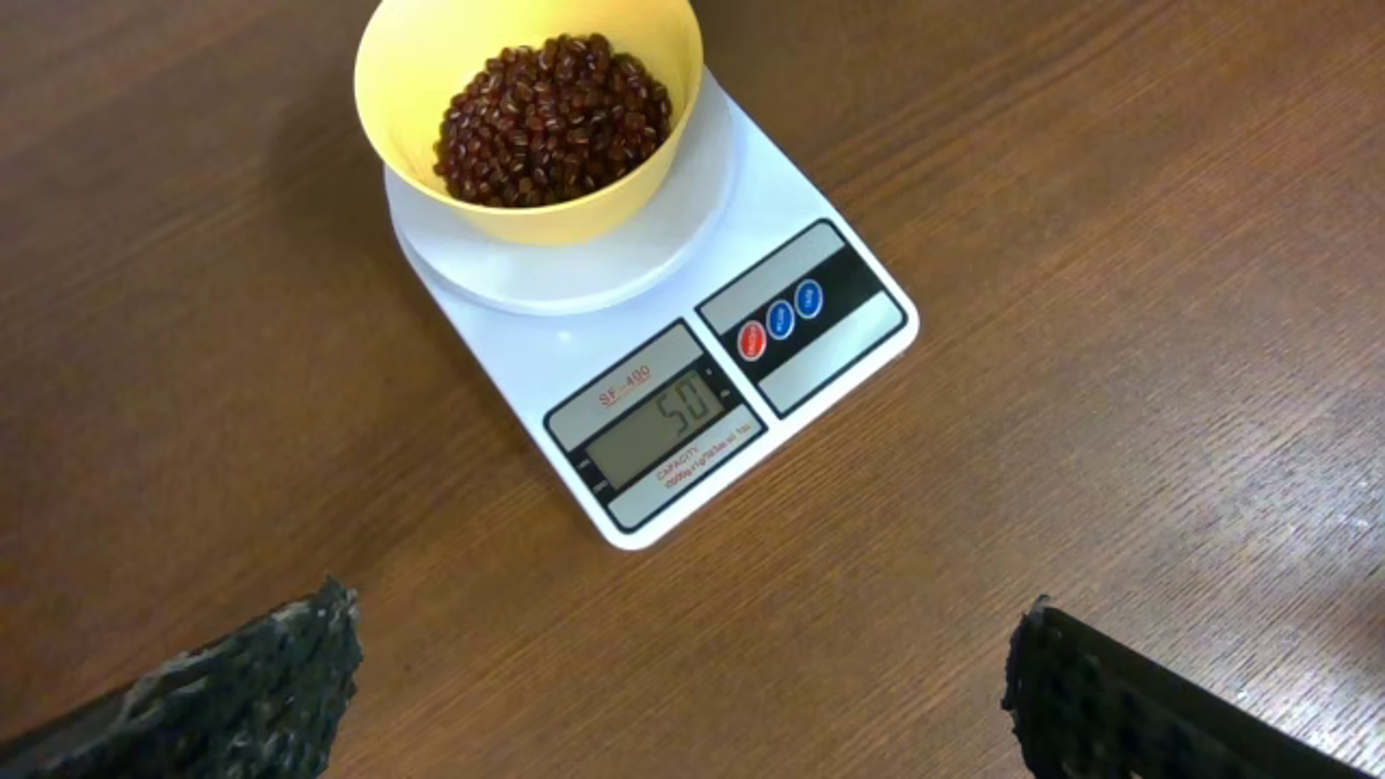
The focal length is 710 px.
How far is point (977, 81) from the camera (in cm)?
33.2
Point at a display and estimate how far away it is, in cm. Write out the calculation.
Pixel: (680, 410)
Endpoints: (600, 467), (709, 389)
Size in pixels = sqrt((709 - 600)^2 + (467 - 389)^2) = 134 px
Real size: about 5.1 cm
Distance from the camera = focal length * real size / size in pixels = 710 * 5.1 / 134 = 27.0 cm
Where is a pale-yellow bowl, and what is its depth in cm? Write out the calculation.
Pixel: (429, 42)
Endpoints: (362, 122), (684, 122)
Size in pixels = 684 - 362 = 322 px
Real size: about 11.5 cm
Distance from the camera = focal length * real size / size in pixels = 710 * 11.5 / 322 = 25.4 cm
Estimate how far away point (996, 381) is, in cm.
29.0
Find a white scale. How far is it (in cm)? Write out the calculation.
Pixel: (671, 338)
Endpoints: (491, 379), (785, 158)
Size in pixels = sqrt((785 - 491)^2 + (379 - 158)^2) = 368 px
Real size: about 15.2 cm
Distance from the camera = focal length * real size / size in pixels = 710 * 15.2 / 368 = 29.3 cm
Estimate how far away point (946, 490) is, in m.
0.28
